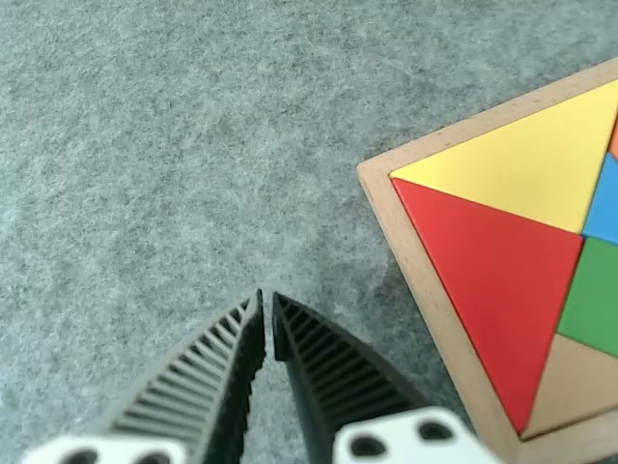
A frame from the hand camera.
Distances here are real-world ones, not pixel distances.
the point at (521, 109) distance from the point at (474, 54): 3.5 cm
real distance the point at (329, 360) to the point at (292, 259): 7.1 cm
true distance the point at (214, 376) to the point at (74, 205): 14.7 cm
